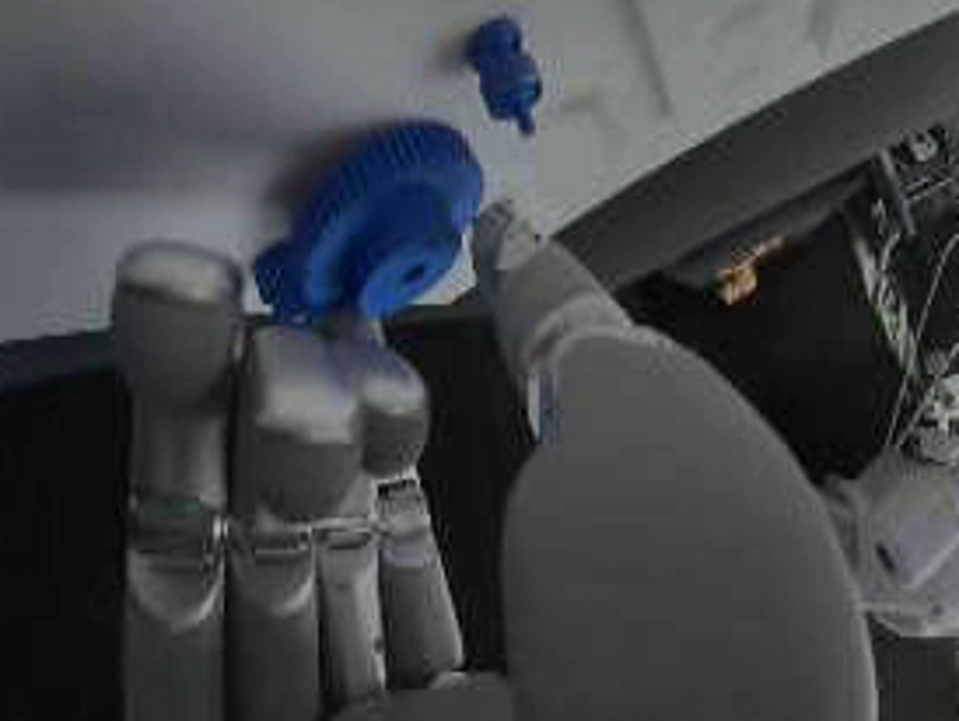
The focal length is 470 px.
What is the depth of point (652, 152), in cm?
20.7
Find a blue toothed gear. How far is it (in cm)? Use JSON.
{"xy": [390, 218], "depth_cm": 12.4}
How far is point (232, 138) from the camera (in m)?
0.093
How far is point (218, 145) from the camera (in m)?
0.092
